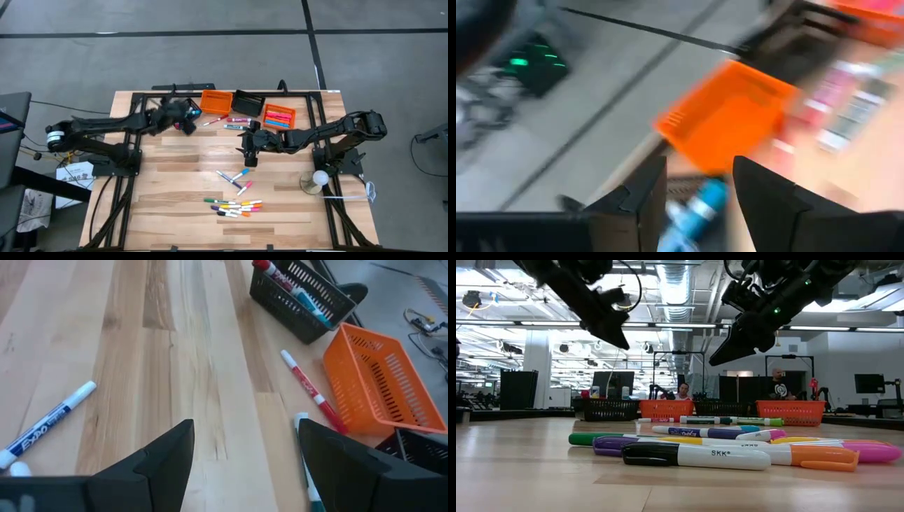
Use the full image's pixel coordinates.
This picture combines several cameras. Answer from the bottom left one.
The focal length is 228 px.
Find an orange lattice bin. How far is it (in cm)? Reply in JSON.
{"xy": [381, 389], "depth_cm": 34.5}
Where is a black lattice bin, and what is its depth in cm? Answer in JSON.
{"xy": [301, 291], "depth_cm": 38.4}
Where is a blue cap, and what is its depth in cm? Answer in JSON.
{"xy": [48, 424], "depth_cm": 18.4}
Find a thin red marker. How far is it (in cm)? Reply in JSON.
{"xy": [312, 393], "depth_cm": 30.0}
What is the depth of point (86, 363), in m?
0.23
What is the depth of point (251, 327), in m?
0.34
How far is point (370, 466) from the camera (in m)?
0.06
